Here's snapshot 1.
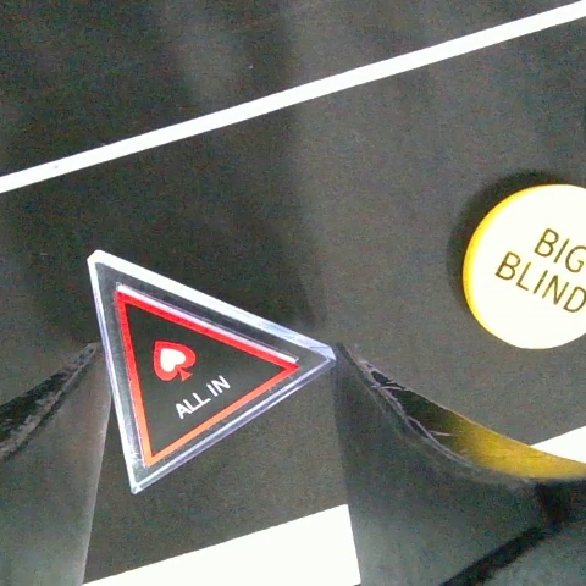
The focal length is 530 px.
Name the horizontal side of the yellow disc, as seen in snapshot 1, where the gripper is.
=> left
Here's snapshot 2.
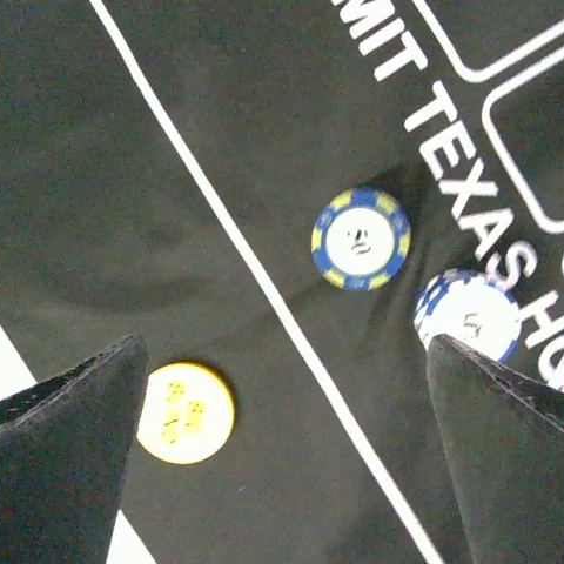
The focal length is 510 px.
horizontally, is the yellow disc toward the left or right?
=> left
